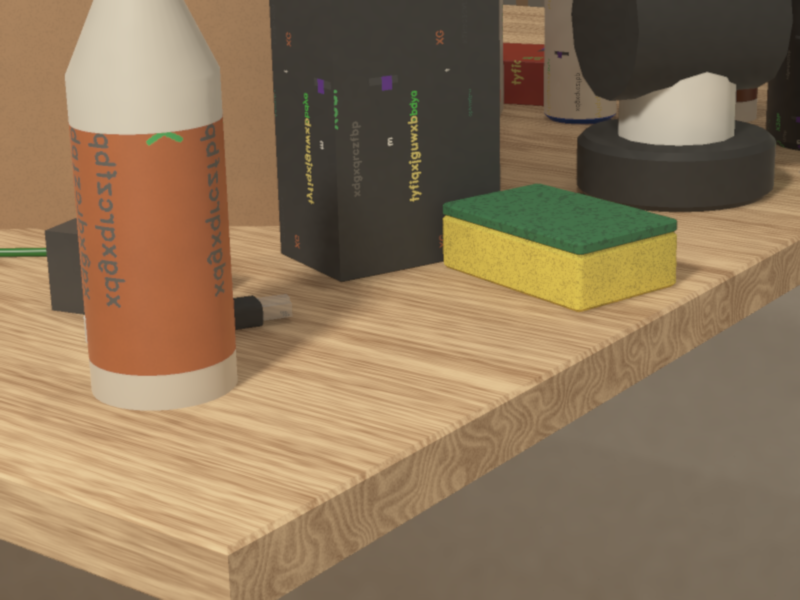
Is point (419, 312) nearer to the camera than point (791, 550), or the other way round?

point (419, 312)

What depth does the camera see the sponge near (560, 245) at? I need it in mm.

769

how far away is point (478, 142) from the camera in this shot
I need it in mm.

849

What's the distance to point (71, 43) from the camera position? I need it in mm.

908

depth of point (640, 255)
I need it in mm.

785

